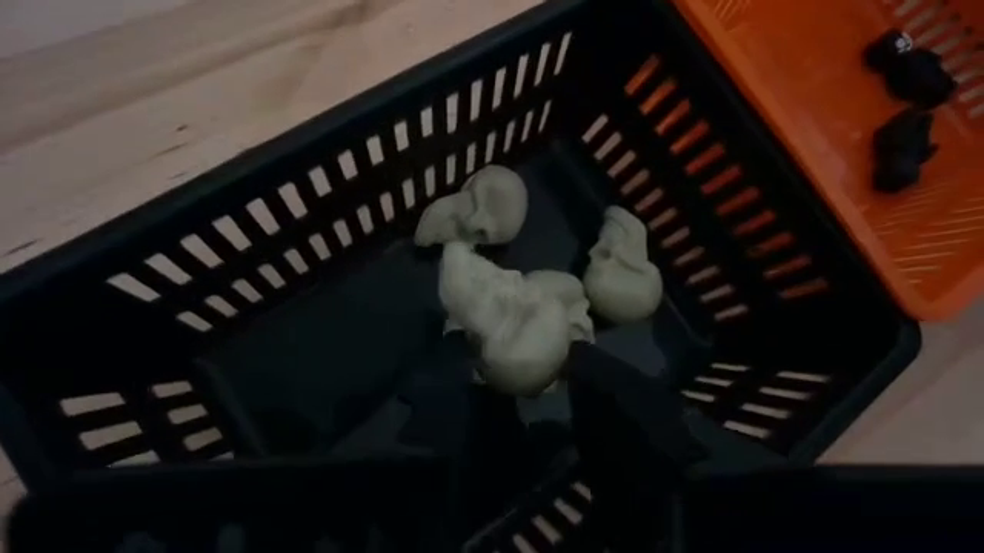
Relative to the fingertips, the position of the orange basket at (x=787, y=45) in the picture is higher.
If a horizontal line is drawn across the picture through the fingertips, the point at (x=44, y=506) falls below it.
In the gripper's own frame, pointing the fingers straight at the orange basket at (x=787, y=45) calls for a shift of 10.5 centimetres right and 7.7 centimetres up.
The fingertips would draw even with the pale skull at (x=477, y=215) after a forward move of 3.8 centimetres.
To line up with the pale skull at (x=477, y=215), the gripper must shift left.
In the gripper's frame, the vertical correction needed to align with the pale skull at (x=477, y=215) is 2.5 centimetres up.
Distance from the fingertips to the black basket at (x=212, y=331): 8.4 centimetres.
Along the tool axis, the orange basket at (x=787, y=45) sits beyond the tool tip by 11.9 centimetres.
